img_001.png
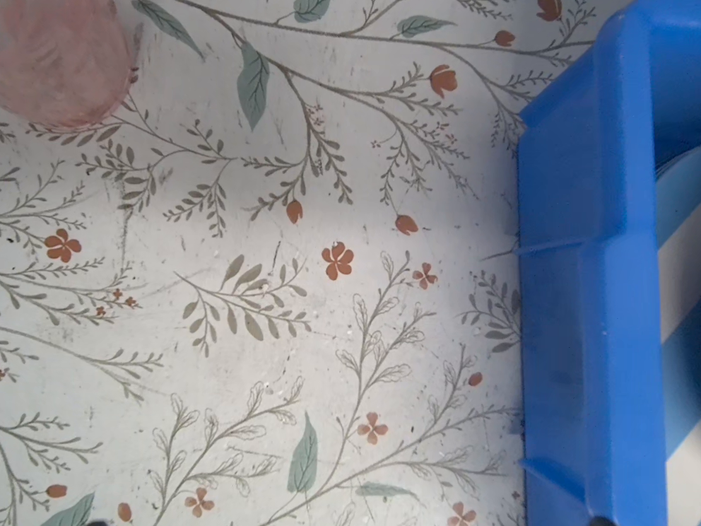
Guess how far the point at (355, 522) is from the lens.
230 millimetres
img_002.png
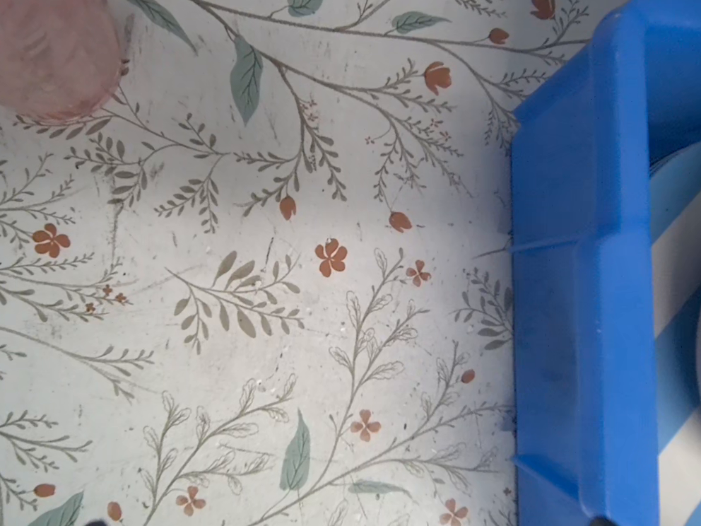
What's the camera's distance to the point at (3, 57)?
152 millimetres
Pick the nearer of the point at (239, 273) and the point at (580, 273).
the point at (580, 273)
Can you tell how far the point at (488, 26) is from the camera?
260 millimetres
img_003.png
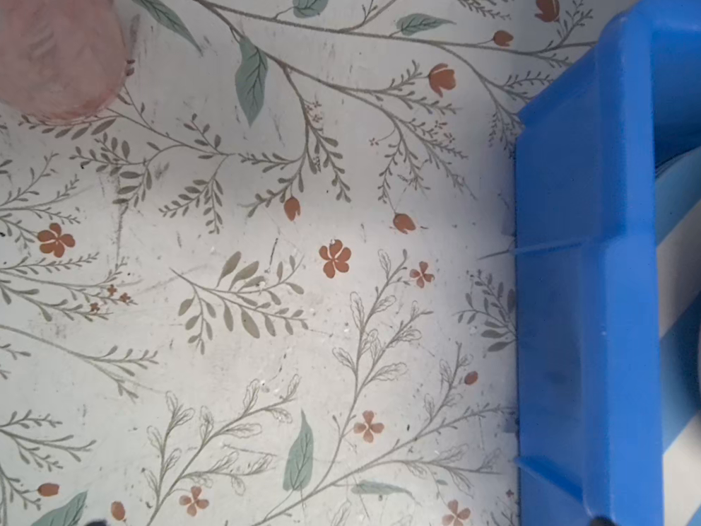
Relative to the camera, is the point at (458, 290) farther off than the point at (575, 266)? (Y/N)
Y
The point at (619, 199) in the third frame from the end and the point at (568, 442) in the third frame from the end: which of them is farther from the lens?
the point at (568, 442) in the third frame from the end
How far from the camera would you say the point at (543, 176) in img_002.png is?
214 millimetres
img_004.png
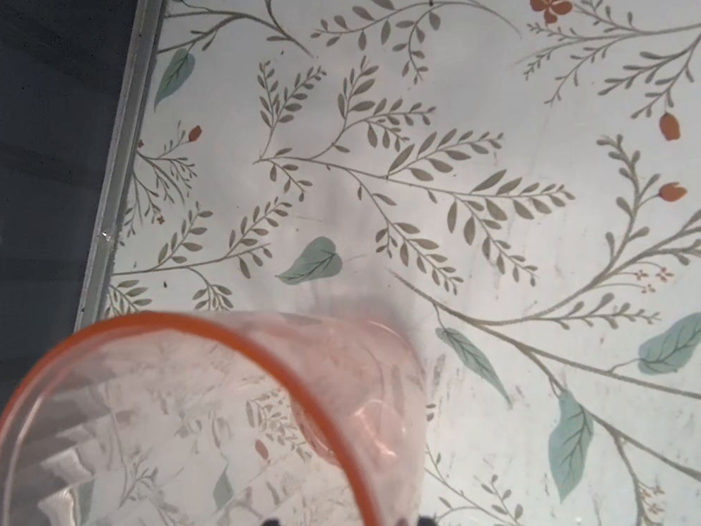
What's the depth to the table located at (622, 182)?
190 millimetres
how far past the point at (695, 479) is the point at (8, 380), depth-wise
96 millimetres
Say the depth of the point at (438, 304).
207 millimetres
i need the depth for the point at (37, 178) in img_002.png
215 millimetres
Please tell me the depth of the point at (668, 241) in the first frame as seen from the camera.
212 millimetres
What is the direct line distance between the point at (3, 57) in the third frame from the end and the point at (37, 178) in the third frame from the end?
75 millimetres
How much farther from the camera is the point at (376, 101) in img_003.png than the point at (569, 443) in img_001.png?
47 millimetres
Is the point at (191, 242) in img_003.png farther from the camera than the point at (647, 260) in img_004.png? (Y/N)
Y
